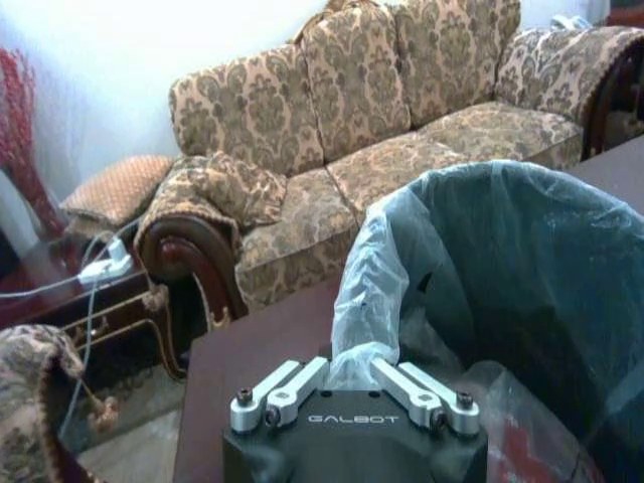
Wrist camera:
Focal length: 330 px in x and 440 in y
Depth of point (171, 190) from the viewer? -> approximately 1.455 m
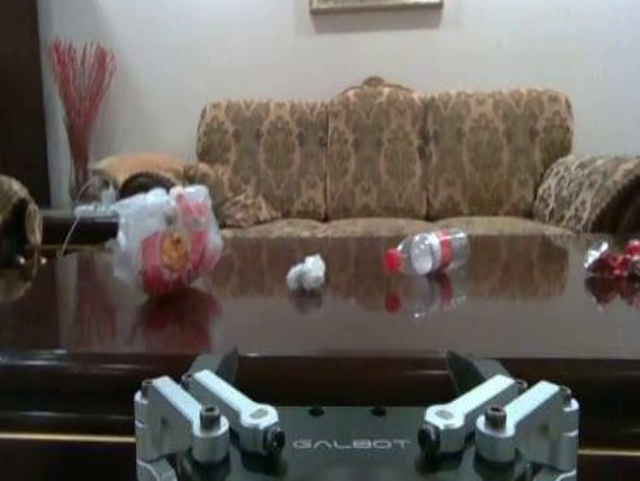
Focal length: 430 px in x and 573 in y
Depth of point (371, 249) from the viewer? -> approximately 1.075 m
